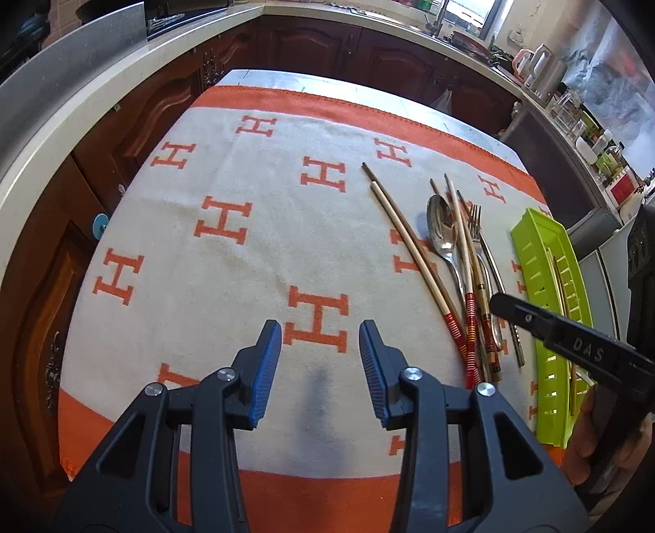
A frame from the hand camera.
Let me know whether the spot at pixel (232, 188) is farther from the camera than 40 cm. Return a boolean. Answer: False
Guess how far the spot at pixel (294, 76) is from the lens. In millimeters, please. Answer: 377 mm.
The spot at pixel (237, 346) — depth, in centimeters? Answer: 15.9 cm.
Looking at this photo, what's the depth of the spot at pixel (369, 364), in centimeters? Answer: 8.9 cm.
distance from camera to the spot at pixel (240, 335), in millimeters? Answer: 164 mm.
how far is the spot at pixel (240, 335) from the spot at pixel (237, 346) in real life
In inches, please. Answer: 0.3 in.
